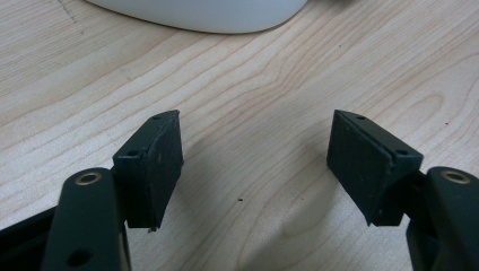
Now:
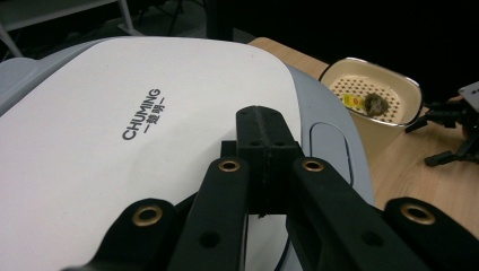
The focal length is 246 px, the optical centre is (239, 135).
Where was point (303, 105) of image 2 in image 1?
out of view
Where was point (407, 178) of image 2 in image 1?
out of view
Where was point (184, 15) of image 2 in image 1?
out of view
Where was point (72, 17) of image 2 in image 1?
out of view
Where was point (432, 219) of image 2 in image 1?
on the gripper
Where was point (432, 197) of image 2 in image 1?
out of view
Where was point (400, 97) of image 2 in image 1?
out of view
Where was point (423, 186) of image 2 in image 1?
out of view
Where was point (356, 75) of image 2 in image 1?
out of view
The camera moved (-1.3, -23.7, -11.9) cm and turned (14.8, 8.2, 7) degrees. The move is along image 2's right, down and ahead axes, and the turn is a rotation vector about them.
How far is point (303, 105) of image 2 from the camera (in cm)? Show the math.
In image 1: out of view, so can't triangulate
Estimated depth ≈ 14.3 cm
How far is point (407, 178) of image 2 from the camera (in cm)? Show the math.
In image 1: out of view, so can't triangulate
Estimated depth ≈ 41.7 cm
